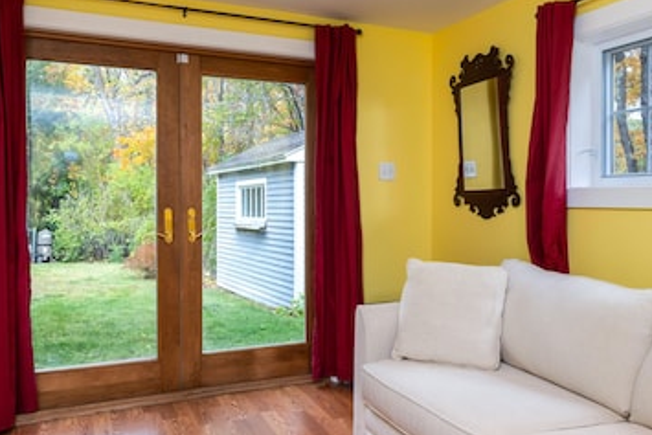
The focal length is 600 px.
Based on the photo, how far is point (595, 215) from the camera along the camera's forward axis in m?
2.80

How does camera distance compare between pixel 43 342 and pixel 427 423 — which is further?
pixel 43 342

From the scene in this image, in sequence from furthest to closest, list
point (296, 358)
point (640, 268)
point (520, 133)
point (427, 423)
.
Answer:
1. point (296, 358)
2. point (520, 133)
3. point (640, 268)
4. point (427, 423)

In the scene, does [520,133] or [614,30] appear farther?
[520,133]

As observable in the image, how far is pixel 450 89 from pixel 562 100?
123 centimetres

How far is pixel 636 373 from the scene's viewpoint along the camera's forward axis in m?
1.96

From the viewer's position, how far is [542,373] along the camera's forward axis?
92.6 inches

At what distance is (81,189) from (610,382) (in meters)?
2.89

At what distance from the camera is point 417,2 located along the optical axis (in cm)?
353

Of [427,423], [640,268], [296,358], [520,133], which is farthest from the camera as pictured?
[296,358]

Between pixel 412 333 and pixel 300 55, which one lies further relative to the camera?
pixel 300 55

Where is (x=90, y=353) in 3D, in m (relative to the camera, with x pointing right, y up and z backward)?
(-1.31, -0.77, -3.60)

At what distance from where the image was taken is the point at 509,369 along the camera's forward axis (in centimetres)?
251

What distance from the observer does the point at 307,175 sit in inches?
157

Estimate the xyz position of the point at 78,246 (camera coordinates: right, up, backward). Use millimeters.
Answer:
(-1365, -162, -3550)

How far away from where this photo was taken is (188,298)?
3734mm

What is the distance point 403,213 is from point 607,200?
5.47ft

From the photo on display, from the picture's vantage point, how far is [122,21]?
349 centimetres

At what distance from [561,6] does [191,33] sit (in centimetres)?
208

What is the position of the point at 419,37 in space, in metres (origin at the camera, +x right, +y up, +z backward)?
(0.67, 1.27, -4.19)

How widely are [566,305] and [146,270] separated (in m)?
2.42

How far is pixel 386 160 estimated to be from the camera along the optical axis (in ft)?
13.5

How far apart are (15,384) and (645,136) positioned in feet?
11.1
